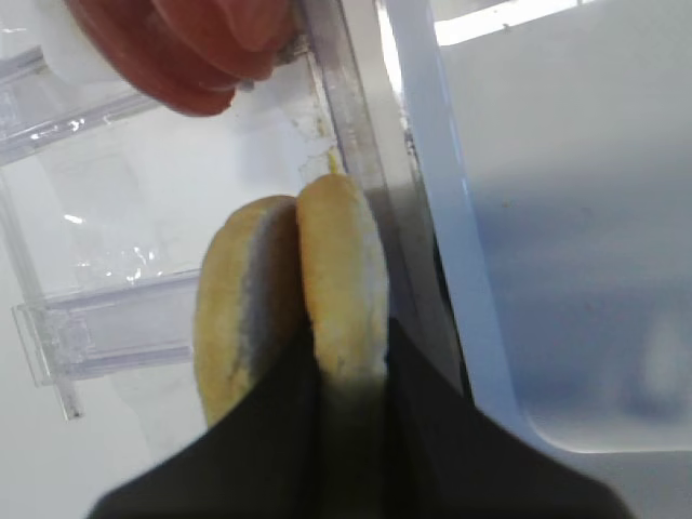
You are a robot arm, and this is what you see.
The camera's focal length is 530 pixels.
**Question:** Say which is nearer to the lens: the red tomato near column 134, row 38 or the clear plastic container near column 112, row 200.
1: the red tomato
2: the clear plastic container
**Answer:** 1

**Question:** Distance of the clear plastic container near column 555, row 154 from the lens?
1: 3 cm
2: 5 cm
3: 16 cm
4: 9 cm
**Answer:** 3

